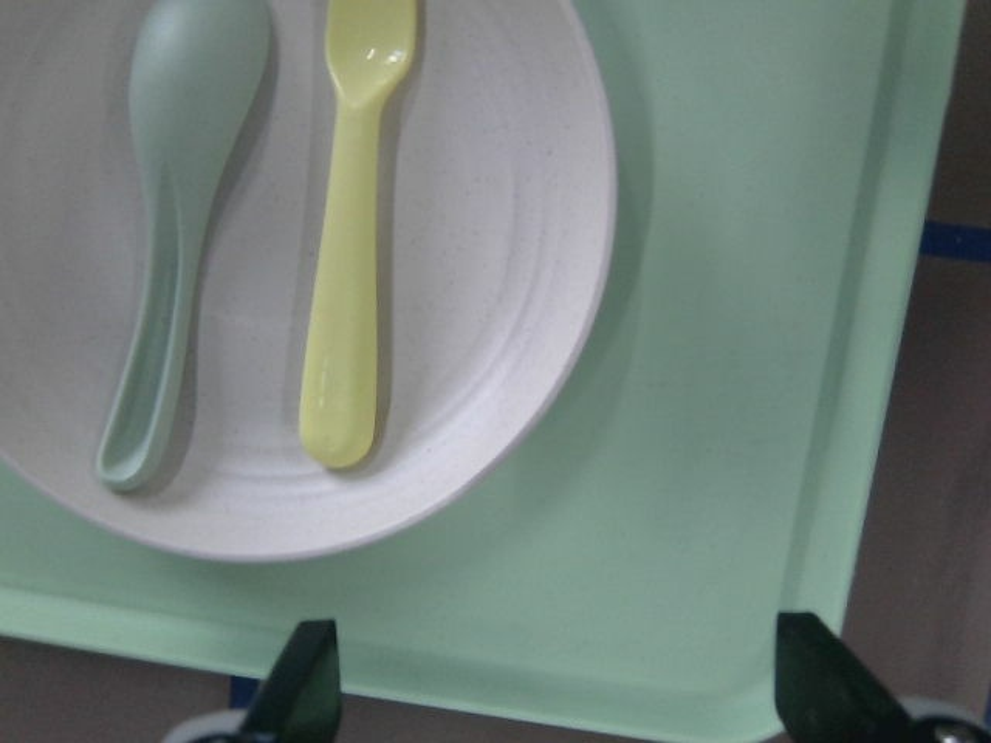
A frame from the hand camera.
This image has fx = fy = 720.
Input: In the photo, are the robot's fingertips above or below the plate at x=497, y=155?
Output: Below
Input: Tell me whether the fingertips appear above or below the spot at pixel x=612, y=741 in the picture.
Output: Above
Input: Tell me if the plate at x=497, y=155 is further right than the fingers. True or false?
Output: False
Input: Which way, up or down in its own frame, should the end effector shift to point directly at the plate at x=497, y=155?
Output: Up
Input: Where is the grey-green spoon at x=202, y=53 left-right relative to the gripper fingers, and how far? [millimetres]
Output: 94 millimetres to the left
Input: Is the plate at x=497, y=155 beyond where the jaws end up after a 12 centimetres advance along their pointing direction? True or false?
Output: False
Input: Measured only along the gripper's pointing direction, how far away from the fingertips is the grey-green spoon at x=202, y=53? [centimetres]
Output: 5.2 centimetres
